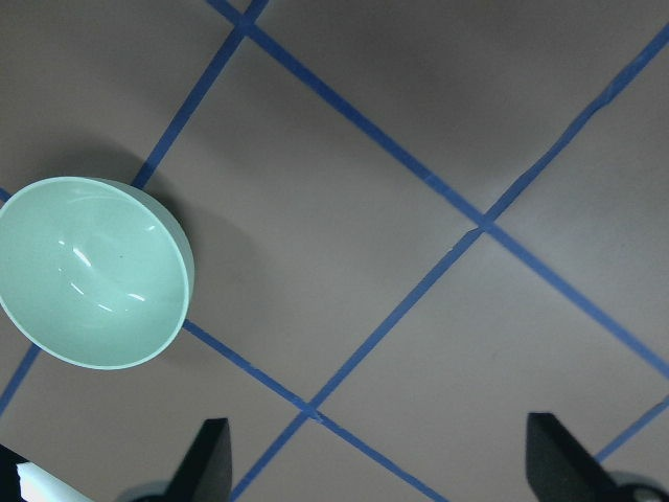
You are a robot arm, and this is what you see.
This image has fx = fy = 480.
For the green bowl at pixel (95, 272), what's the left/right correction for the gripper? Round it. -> left: 22 cm
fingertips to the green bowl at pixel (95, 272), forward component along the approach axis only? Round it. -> 25 cm
